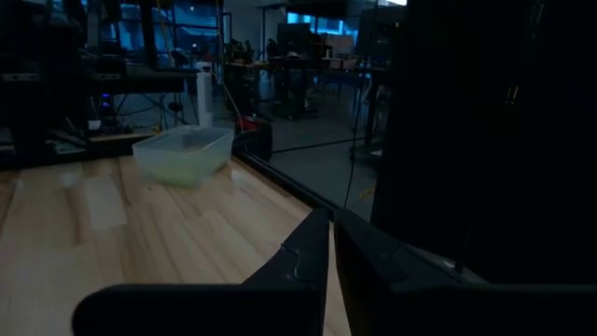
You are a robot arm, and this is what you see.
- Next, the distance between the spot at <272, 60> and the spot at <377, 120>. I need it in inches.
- 70.0 in
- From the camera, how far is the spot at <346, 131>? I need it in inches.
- 171.7 in
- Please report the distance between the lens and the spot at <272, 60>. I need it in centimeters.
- 425.8 cm
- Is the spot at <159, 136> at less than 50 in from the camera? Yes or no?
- yes
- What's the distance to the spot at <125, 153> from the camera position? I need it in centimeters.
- 67.6 cm
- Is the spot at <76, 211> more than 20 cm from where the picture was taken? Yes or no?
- yes
